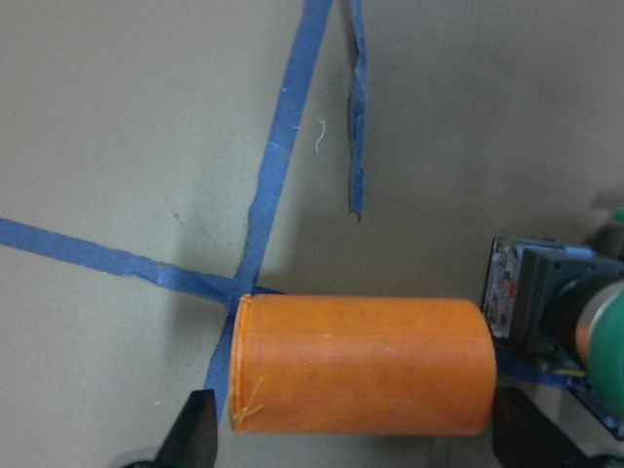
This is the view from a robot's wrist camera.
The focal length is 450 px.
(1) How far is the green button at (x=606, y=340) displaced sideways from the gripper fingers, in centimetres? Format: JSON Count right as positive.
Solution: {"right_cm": 5.5}
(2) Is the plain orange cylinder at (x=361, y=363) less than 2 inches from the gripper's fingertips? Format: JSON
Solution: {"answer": true}
